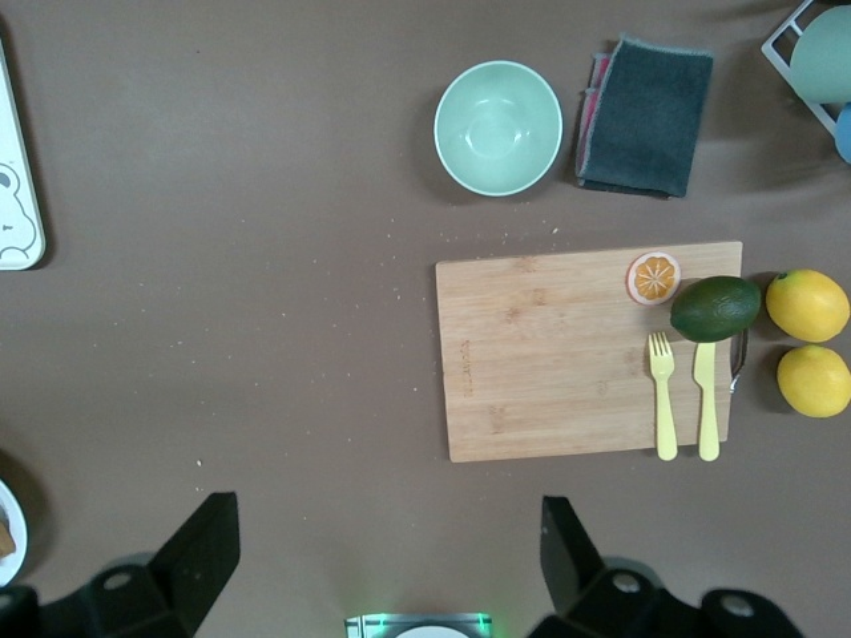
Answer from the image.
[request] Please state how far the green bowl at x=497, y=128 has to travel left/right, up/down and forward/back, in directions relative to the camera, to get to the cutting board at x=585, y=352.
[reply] 4.1 inches right / 9.0 inches down / 2.2 inches forward.
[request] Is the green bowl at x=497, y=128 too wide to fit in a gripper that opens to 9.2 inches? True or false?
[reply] False.
